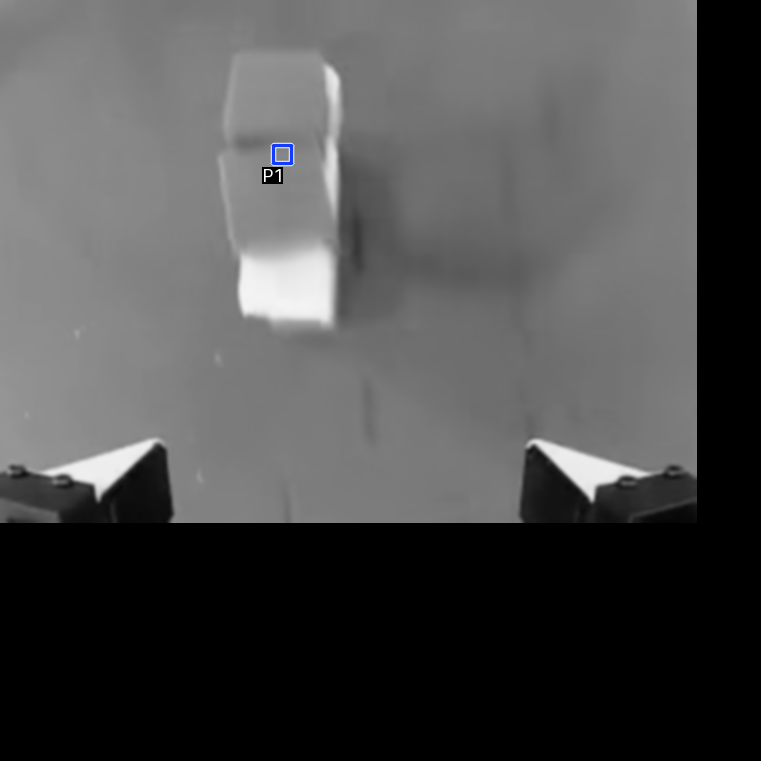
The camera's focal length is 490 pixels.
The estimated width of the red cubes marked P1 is 0.032 metres.
